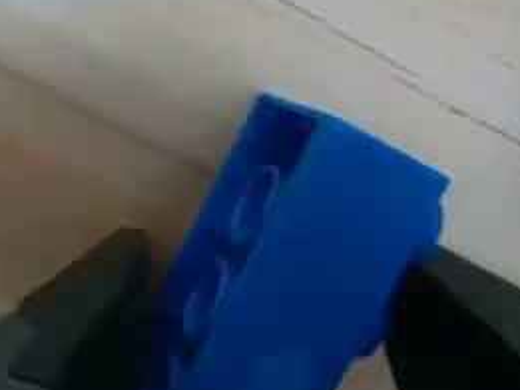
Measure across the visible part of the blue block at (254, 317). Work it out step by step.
True size: about 2.9 cm
Edge pixels: (169, 274), (347, 365)
Size in the image = sqrt((347 - 169)^2 + (365 - 274)^2) = 200 px
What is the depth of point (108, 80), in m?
0.11
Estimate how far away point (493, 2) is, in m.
0.12
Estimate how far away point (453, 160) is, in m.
0.12
